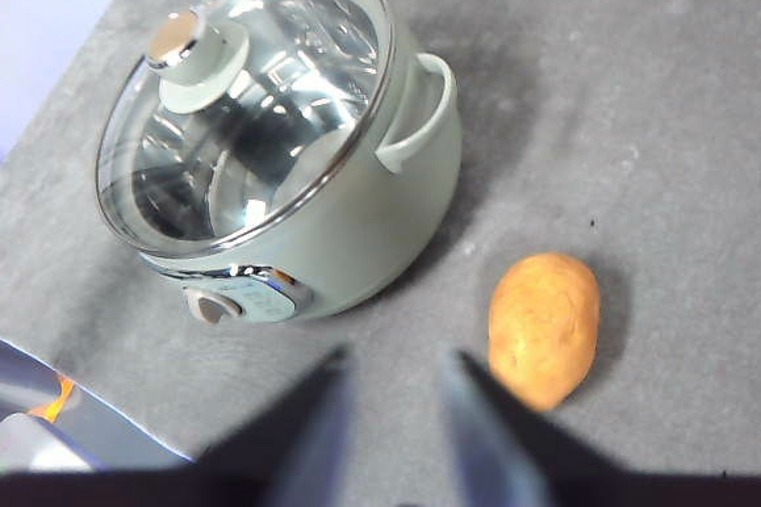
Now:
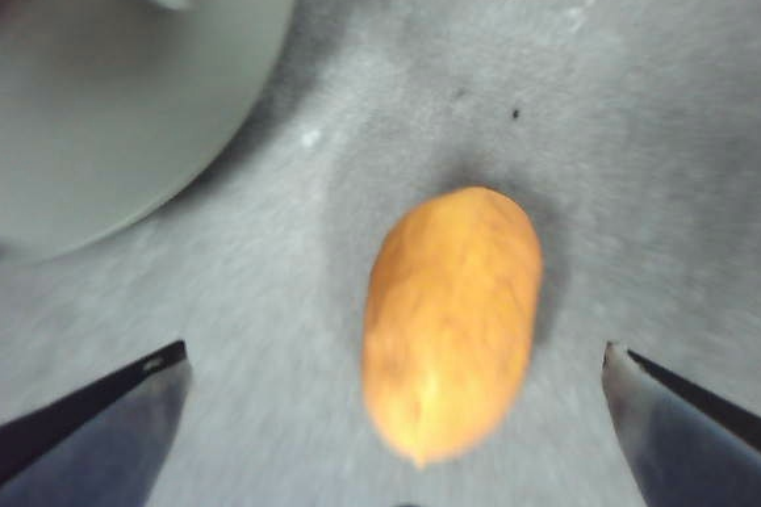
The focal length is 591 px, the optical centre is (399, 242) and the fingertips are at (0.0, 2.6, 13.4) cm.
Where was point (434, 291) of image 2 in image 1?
[521, 298]
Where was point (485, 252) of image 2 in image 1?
[551, 277]
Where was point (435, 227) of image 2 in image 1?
[523, 268]
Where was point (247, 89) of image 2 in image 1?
[432, 218]
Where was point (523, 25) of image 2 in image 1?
[595, 174]
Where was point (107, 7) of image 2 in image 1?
[367, 176]
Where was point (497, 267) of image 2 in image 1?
[558, 284]
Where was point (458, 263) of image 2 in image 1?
[534, 283]
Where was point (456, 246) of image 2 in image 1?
[534, 275]
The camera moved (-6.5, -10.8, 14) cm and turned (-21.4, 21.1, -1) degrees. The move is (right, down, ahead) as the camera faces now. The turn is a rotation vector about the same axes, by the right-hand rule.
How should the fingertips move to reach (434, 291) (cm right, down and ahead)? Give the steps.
Same point in image 1: (521, 298)
Lens distortion: small
Without the rotation = (521, 298) rotated by (21.4, -21.1, 1) degrees = (300, 71)
Parallax in y = 71 − 291 = -220 px
Pixels from centre = 71 − 242 = -171 px
Depth = (focal length × move down − pixels from centre × move ahead) ÷ parallax = (591 × (-10.8) − (-171) × 14) ÷ (-220) = (-6382.8 − (-2394)) ÷ (-220) = -3988.8 ÷ (-220) = 18.1 cm
Right of the camera = (x − centre x) × depth ÷ focal length = (434 − 399) × 18.1 ÷ 591 = 1.1 cm
Down from the camera = (y − centre y) × depth ÷ focal length = (291 − 242) × 18.1 ÷ 591 = 1.5 cm
From the fingertips = (right, down, depth) − fingertips = (1.1, 1.5, 18.1) − (0.0, 2.6, 13.4) = (1.1, -1.1, 4.7) cm
Between the fingers? no
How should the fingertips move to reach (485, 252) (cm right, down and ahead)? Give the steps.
Same point in image 1: (551, 277)
Lens distortion: small
Without the rotation = (551, 277) rotated by (21.4, -21.1, 1) degrees = (331, 50)
Parallax in y = 50 − 252 = -202 px
Pixels from centre = 50 − 242 = -192 px
Depth = (focal length × move down − pixels from centre × move ahead) ÷ parallax = (591 × (-10.8) − (-192) × 14) ÷ (-202) = (-6382.8 − (-2688)) ÷ (-202) = -3694.8 ÷ (-202) = 18.3 cm
Right of the camera = (x − centre x) × depth ÷ focal length = (485 − 399) × 18.3 ÷ 591 = 2.7 cm
Down from the camera = (y − centre y) × depth ÷ focal length = (252 − 242) × 18.3 ÷ 591 = 0.3 cm
From the fingertips = (right, down, depth) − fingertips = (2.7, 0.3, 18.3) − (0.0, 2.6, 13.4) = (2.7, -2.3, 4.9) cm
Between the fingers? no
